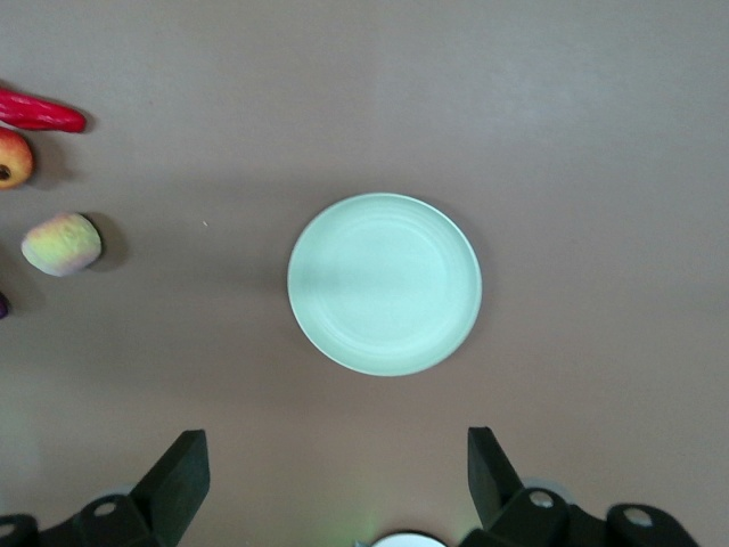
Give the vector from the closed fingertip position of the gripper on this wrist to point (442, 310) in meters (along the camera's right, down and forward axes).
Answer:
(0.102, -0.017, 0.371)

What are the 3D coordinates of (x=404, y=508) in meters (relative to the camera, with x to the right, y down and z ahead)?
(0.055, 0.342, 0.642)

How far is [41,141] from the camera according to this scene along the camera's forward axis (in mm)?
542

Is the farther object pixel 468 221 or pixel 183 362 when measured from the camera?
pixel 183 362

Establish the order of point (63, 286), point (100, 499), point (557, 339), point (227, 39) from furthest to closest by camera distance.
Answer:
point (63, 286) > point (557, 339) > point (227, 39) > point (100, 499)

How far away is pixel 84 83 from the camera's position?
1.682ft

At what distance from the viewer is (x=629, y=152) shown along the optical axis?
0.46 m

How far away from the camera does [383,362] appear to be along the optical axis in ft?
1.82

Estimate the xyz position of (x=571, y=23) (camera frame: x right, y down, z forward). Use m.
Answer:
(0.203, -0.251, 0.435)

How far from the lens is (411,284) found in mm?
532

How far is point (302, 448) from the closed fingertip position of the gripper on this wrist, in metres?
0.51

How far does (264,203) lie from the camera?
530 millimetres

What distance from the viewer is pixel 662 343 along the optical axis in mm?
521

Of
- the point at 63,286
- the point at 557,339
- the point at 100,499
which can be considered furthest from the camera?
the point at 63,286

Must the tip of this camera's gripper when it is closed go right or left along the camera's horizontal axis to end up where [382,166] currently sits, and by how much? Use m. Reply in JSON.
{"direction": "right", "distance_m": 0.028}

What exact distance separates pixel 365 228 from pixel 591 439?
40.2 cm

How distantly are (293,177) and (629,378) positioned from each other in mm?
477

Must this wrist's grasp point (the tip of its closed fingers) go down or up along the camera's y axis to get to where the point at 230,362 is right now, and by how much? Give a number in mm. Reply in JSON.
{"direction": "down", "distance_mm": 60}

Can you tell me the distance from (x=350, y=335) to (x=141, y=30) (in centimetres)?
42.4

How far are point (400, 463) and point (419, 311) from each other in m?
0.23

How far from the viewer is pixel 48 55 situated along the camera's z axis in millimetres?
508

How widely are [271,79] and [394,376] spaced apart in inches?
15.32

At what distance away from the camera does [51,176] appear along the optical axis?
0.55m

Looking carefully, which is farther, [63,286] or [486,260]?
[63,286]

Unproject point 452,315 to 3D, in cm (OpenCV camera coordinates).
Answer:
(10.3, 4.8, 53.0)

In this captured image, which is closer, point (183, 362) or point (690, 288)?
point (690, 288)

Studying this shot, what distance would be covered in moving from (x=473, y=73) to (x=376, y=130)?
4.59 inches
